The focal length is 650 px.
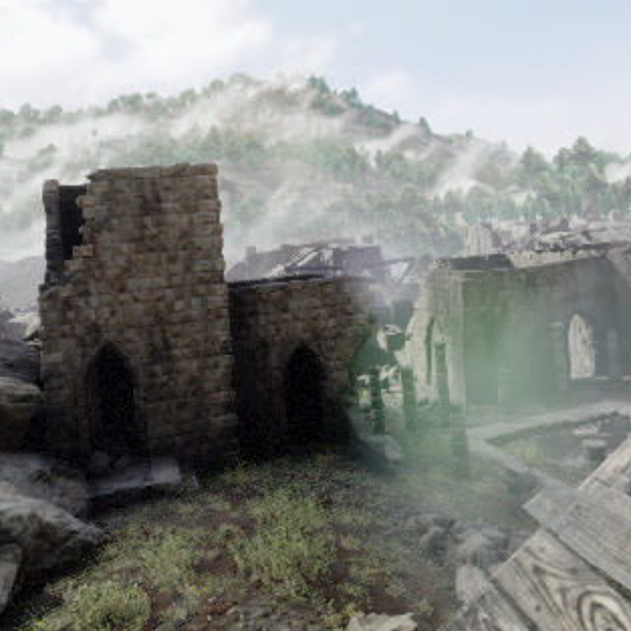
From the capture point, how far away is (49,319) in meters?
21.4

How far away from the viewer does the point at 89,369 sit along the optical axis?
868 inches

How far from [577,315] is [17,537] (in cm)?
3187

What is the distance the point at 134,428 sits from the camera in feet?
80.0

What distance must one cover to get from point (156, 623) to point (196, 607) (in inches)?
32.3

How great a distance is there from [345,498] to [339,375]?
22.1ft

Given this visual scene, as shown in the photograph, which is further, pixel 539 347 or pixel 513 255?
pixel 513 255

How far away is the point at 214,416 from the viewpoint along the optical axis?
23238 mm

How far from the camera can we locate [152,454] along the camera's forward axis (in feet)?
74.8

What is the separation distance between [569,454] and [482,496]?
7787 millimetres

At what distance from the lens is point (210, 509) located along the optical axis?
1900 centimetres

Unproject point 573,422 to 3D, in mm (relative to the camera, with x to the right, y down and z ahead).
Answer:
(11762, 4634, 30077)

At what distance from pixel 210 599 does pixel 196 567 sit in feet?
6.43

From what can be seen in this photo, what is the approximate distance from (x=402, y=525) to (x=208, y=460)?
7896mm

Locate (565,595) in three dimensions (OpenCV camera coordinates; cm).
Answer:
(136, 148, 375)

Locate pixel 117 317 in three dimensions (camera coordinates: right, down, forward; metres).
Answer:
(-6.53, -0.09, 21.94)

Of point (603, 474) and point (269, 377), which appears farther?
point (269, 377)

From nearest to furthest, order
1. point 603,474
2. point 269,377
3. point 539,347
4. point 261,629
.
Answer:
1. point 603,474
2. point 261,629
3. point 269,377
4. point 539,347

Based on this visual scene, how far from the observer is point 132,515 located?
19047 mm

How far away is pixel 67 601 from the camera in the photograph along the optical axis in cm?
1425

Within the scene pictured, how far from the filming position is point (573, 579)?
3.79 meters

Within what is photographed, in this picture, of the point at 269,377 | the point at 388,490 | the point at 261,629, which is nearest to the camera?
the point at 261,629

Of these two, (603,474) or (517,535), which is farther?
(517,535)
